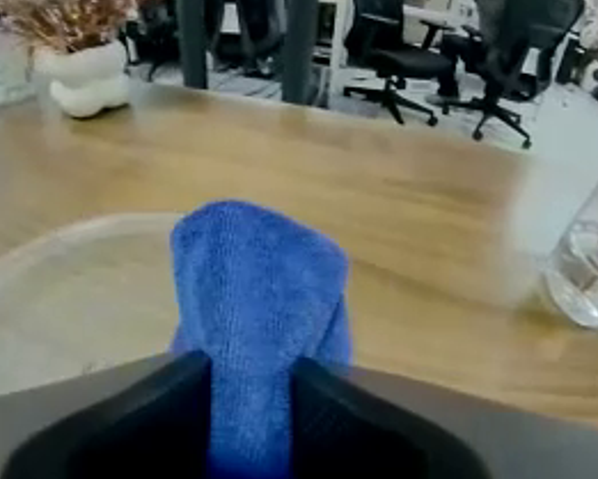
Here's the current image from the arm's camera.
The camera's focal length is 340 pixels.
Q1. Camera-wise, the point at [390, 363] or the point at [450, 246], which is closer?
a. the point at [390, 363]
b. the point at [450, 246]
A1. a

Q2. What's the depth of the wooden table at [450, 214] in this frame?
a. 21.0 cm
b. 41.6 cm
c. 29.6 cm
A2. c

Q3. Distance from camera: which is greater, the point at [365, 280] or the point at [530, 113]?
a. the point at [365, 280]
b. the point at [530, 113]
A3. b

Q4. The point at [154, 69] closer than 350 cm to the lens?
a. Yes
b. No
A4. a

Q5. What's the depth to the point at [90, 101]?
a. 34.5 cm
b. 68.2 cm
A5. a

